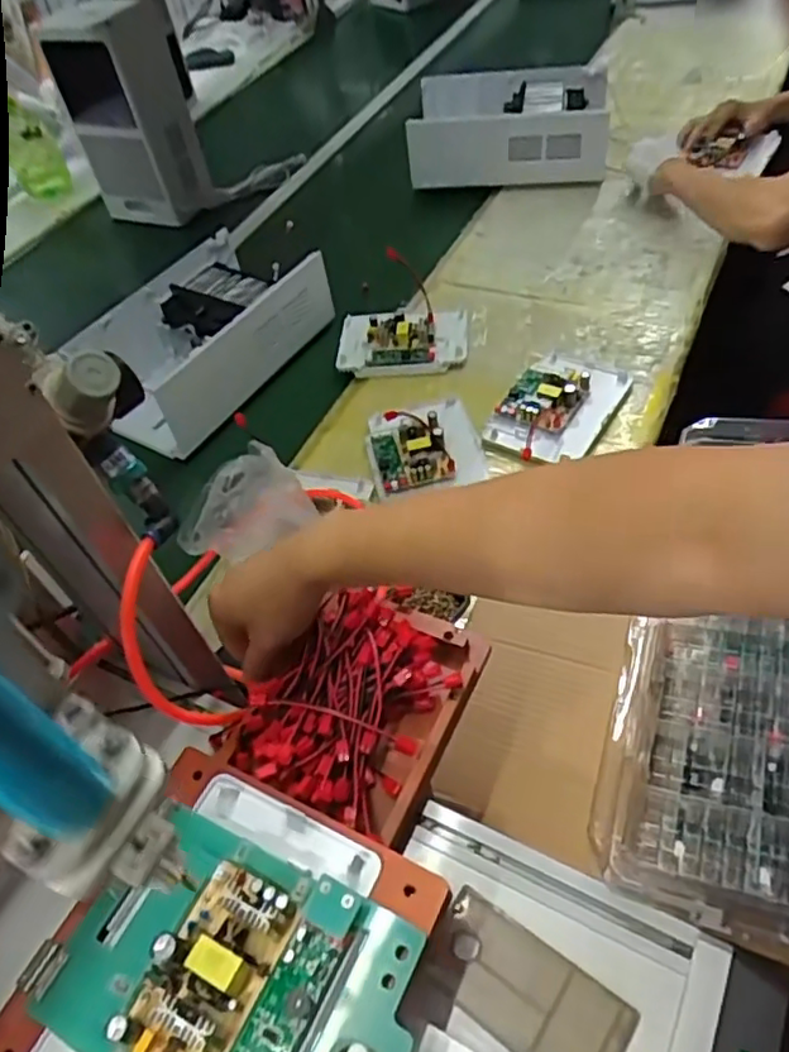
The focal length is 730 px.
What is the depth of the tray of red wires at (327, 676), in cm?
53.6
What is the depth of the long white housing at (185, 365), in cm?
107.2
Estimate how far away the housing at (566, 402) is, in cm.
93.5
